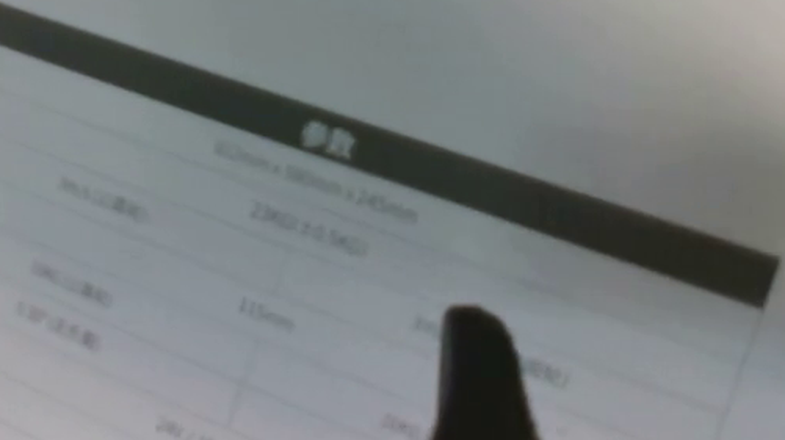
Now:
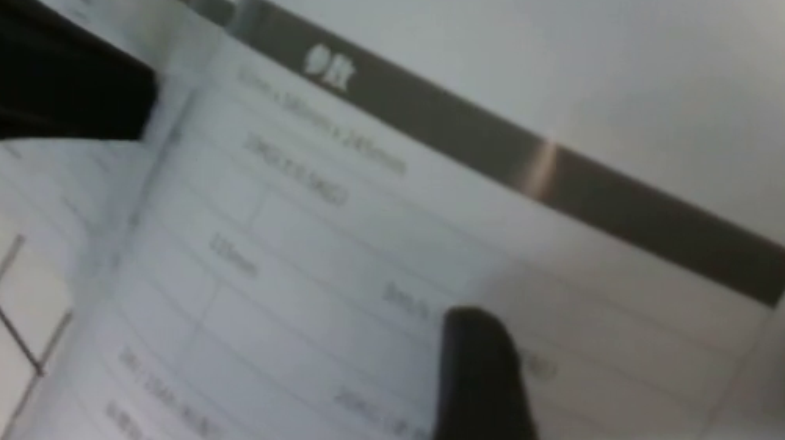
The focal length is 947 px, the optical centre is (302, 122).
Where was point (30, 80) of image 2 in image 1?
out of view
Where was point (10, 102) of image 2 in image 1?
out of view
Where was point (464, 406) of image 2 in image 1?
on the gripper
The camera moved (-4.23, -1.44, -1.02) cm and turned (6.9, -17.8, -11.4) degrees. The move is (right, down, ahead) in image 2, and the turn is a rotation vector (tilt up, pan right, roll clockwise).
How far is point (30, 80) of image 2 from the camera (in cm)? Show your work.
In image 1: out of view, so can't triangulate
Depth by eye ≈ 27.3 cm
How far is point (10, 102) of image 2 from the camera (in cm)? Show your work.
In image 1: out of view, so can't triangulate
Depth by eye ≈ 27.3 cm
